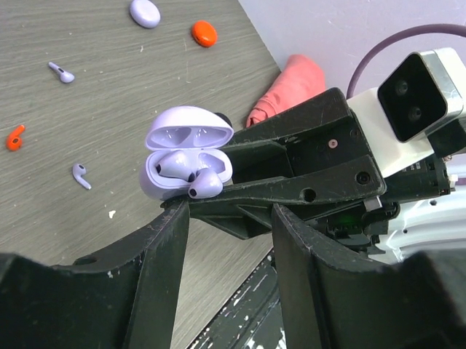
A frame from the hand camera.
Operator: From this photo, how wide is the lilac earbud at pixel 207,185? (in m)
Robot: ~0.015 metres
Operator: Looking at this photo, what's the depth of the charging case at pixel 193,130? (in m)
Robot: ~0.137 metres
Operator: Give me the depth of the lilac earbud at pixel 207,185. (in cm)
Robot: ~14.0 centimetres
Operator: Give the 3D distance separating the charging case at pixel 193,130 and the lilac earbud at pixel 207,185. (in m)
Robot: ~0.028 metres
